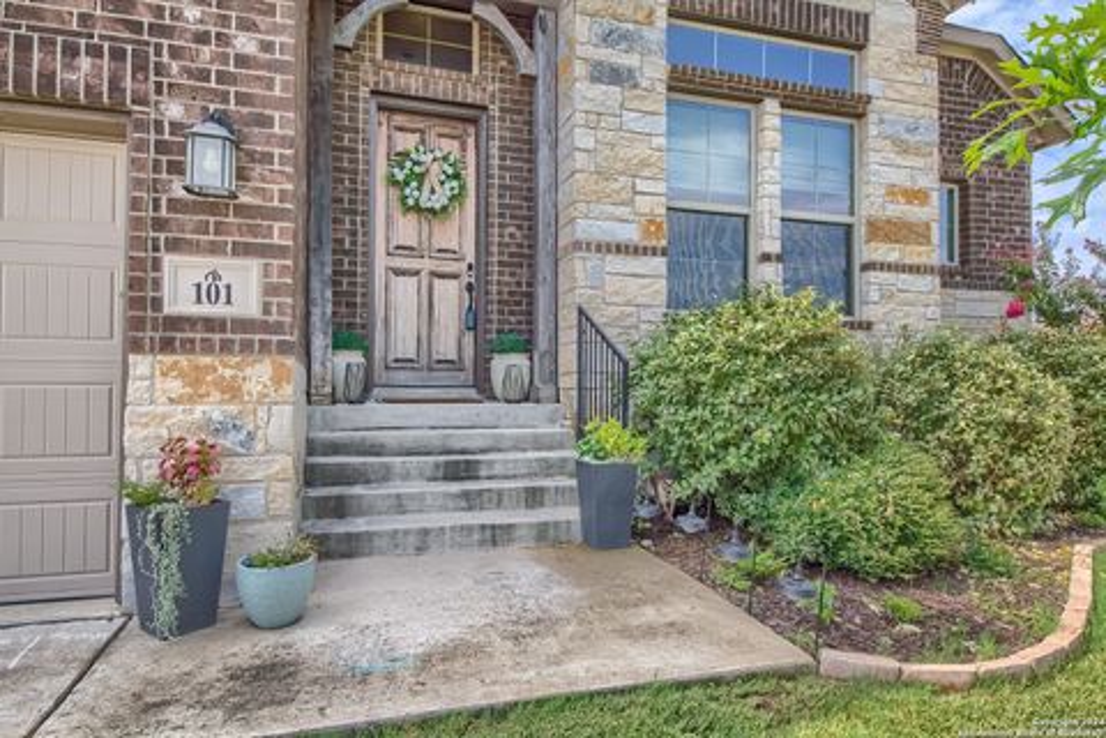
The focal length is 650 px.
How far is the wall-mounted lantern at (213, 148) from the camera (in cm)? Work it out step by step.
Edge pixels: (212, 110), (212, 197)
Actual size ≈ 38.8 cm
Apparent size = 197 - 110 = 87 px
Distance from the camera = focal length · actual size / apparent size = 650 · 38.8 / 87 = 289.9 cm
